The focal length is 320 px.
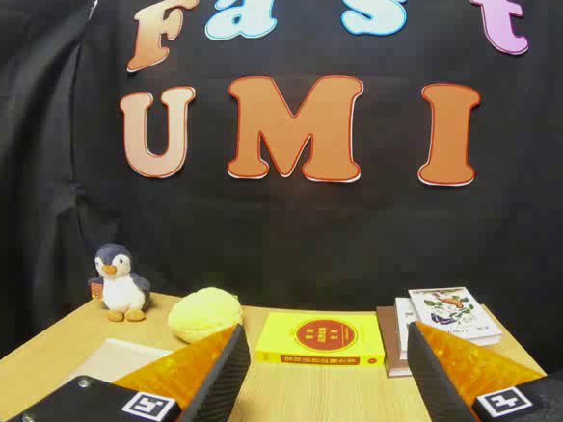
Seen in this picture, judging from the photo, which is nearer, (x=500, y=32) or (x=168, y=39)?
(x=500, y=32)

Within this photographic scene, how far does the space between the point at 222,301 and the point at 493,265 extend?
2.450 ft

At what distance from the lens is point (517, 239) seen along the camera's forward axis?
731 millimetres

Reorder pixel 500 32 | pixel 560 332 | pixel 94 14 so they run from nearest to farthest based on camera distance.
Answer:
pixel 500 32, pixel 560 332, pixel 94 14

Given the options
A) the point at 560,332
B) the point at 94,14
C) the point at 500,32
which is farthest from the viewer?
the point at 94,14

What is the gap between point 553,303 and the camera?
71.8 centimetres

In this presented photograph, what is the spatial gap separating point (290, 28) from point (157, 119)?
0.52 meters

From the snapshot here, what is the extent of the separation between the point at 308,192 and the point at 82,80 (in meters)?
1.04

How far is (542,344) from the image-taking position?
74.4 cm

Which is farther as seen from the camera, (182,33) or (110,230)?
(110,230)

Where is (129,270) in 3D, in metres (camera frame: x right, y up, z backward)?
(-0.394, -0.174, -0.737)

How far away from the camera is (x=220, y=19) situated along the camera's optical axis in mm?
807

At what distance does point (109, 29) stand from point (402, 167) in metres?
1.24

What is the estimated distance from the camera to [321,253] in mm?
866

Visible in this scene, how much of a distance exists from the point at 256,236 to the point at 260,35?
677 millimetres

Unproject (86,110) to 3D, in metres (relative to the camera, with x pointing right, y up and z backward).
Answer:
(-0.763, 0.421, -0.985)

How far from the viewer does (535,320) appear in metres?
0.74

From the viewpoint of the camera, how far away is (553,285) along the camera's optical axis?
28.01 inches

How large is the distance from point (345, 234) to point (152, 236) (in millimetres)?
630

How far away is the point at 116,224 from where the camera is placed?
105.0 centimetres

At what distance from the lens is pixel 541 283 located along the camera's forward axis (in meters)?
0.72

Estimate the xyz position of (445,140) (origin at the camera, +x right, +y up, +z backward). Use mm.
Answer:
(432, 216, -739)

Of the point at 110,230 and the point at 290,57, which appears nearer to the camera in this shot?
the point at 290,57
